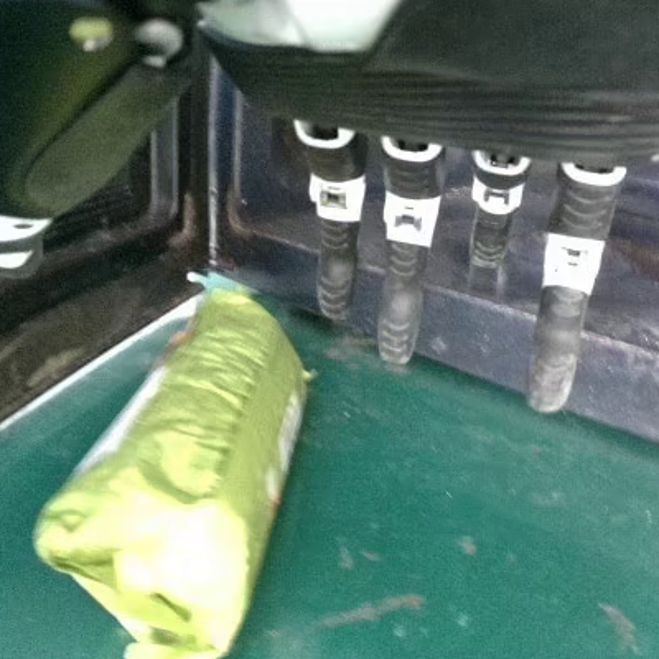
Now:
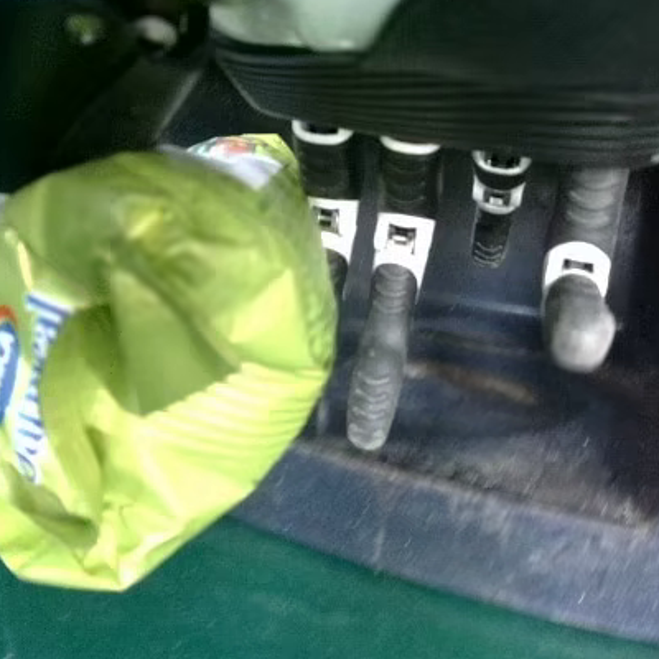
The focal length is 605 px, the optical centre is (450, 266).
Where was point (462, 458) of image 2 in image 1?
[636, 322]
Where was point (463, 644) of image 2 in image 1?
[631, 473]
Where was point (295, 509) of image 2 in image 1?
[500, 358]
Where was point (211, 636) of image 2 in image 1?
[433, 458]
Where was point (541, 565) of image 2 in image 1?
out of view
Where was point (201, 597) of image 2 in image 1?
[422, 428]
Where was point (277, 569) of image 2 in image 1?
[482, 407]
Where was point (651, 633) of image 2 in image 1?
out of view
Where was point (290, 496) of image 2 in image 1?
[497, 347]
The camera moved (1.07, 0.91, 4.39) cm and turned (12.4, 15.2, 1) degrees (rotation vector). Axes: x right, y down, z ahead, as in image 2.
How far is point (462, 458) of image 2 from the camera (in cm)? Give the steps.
In image 1: (636, 322)
Lens distortion: too large to triangulate
Depth ≈ 21.5 cm
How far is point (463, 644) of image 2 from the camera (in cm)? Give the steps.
In image 1: (631, 473)
Lens distortion: too large to triangulate
Depth ≈ 16.5 cm
